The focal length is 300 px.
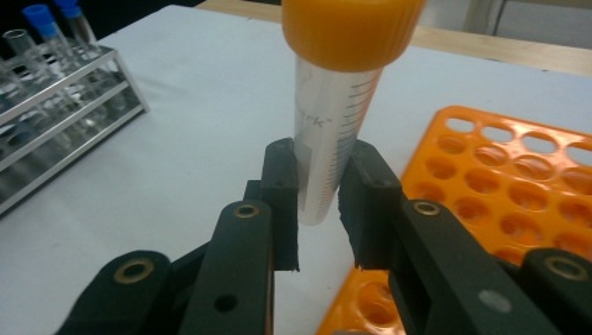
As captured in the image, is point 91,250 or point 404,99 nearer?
point 91,250

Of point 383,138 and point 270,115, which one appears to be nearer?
point 383,138

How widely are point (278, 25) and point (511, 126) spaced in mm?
361

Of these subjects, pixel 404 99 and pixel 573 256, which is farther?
pixel 404 99

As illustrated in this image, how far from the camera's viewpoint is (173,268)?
64mm

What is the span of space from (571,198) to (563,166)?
23 millimetres

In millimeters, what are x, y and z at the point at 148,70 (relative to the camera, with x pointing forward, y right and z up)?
(405, -197, 130)

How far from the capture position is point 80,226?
243mm

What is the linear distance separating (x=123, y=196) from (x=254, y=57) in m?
0.237

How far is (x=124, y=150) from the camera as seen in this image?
30.1cm

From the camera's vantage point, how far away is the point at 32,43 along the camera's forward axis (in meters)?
0.241

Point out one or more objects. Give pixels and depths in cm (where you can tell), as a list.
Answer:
- orange-capped clear tube (335, 131)
- metal rack (63, 105): 27.5 cm

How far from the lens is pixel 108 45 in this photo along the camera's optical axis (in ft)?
1.557

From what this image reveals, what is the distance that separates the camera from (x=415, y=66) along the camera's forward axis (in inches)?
13.37

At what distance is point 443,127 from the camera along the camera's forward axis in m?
0.202

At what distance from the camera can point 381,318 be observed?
5.13 inches

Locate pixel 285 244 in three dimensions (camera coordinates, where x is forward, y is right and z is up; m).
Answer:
(0.078, -0.003, -0.020)

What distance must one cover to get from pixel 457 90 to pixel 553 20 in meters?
1.588
